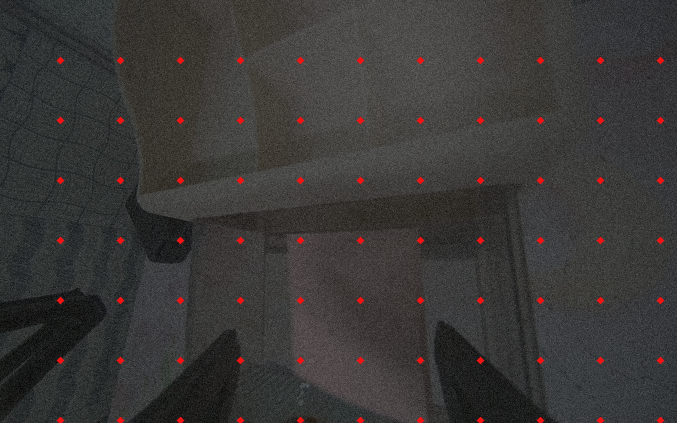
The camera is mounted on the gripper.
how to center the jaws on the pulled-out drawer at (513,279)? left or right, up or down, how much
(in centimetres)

right 6.4 / up 2.8

